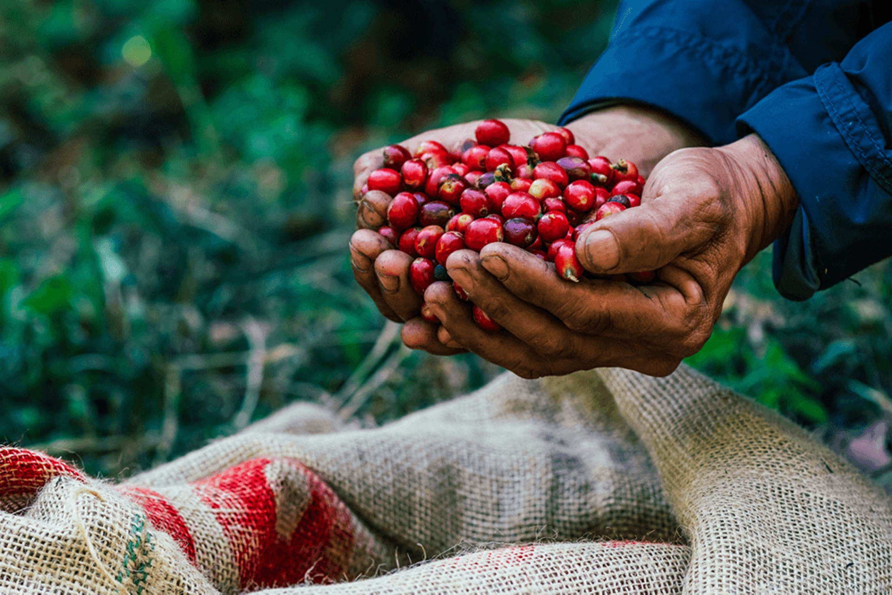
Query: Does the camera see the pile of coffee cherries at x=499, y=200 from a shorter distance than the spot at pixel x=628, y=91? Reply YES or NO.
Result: YES
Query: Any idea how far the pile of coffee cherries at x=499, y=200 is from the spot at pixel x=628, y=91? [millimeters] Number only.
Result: 141
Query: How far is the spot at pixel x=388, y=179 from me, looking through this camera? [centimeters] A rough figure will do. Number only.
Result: 61
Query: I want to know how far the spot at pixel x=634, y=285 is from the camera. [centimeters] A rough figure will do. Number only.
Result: 55
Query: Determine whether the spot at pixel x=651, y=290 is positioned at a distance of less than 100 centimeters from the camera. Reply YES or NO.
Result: YES
